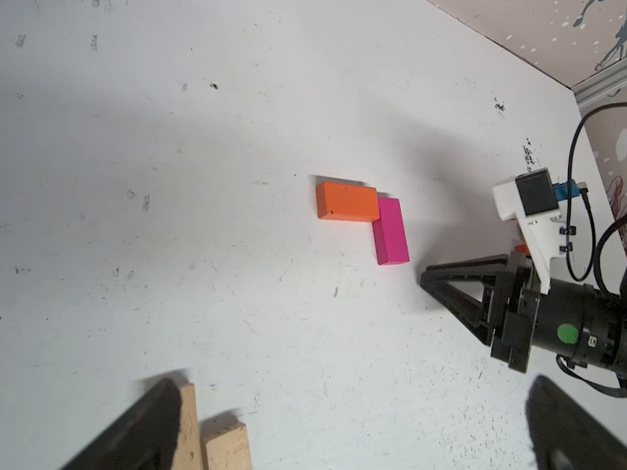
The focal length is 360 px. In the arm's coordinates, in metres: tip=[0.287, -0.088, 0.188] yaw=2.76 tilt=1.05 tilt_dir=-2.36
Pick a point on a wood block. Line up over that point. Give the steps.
Wood block: at (229, 458)
Going straight down, the gripper lands at: (193, 384)
Error right in the picture ~ 0.025 m
Error up in the picture ~ -0.037 m
Picture right, in the arm's axes = (cos(yaw), sin(yaw)) = (cos(2.76), sin(2.76)) = (-0.928, 0.372)
Picture up, in the arm's axes = (-sin(yaw), cos(yaw)) = (-0.372, -0.928)
Move = error right * picture right + error up * picture up = 0.025 * (-0.928, 0.372) + (-0.037) * (-0.372, -0.928) = (-0.009, 0.044) m
Goal = tip + move = (0.287, -0.088) + (-0.009, 0.044) = (0.278, -0.044) m
Distance to move = sqrt((-0.009)**2 + 0.044**2) = 0.045 m
Lined up already (within 0.02 m)? 0.045 >= 0.02, so no
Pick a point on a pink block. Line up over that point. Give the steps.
Pink block: at (390, 234)
Going straight down, the gripper lands at: (193, 384)
Error right in the picture ~ 0.151 m
Error up in the picture ~ 0.118 m
Picture right, in the arm's axes = (cos(yaw), sin(yaw)) = (cos(2.76), sin(2.76)) = (-0.928, 0.372)
Picture up, in the arm's axes = (-sin(yaw), cos(yaw)) = (-0.372, -0.928)
Move = error right * picture right + error up * picture up = 0.151 * (-0.928, 0.372) + 0.118 * (-0.372, -0.928) = (-0.184, -0.053) m
Goal = tip + move = (0.287, -0.088) + (-0.184, -0.053) = (0.103, -0.141) m
Distance to move = sqrt((-0.184)**2 + (-0.053)**2) = 0.191 m
Lined up already (within 0.02 m)? 0.191 >= 0.02, so no
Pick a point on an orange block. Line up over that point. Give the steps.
Orange block: at (345, 201)
Going straight down, the gripper lands at: (193, 384)
Error right in the picture ~ 0.098 m
Error up in the picture ~ 0.136 m
Picture right, in the arm's axes = (cos(yaw), sin(yaw)) = (cos(2.76), sin(2.76)) = (-0.928, 0.372)
Picture up, in the arm's axes = (-sin(yaw), cos(yaw)) = (-0.372, -0.928)
Move = error right * picture right + error up * picture up = 0.098 * (-0.928, 0.372) + 0.136 * (-0.372, -0.928) = (-0.142, -0.090) m
Goal = tip + move = (0.287, -0.088) + (-0.142, -0.090) = (0.145, -0.178) m
Distance to move = sqrt((-0.142)**2 + (-0.090)**2) = 0.168 m
Lined up already (within 0.02 m)? 0.168 >= 0.02, so no
